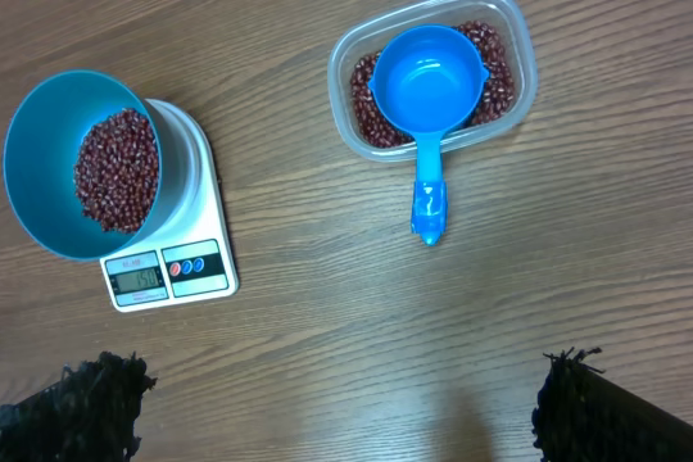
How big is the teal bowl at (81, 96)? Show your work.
Physical size ≈ 16.5 cm
Edges: (46, 79), (128, 245)
Size in the image = √((128 − 46)² + (245 − 79)²) = 185 px
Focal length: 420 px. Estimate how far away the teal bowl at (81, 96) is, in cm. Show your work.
Distance = focal length × physical size ÷ size in the image = 420 × 16.5 ÷ 185 = 37.5 cm
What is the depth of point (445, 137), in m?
0.35
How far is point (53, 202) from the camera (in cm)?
41.2
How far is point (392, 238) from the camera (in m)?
0.41
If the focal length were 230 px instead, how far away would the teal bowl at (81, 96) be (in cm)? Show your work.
Distance = focal length × physical size ÷ size in the image = 230 × 16.5 ÷ 185 = 20.5 cm
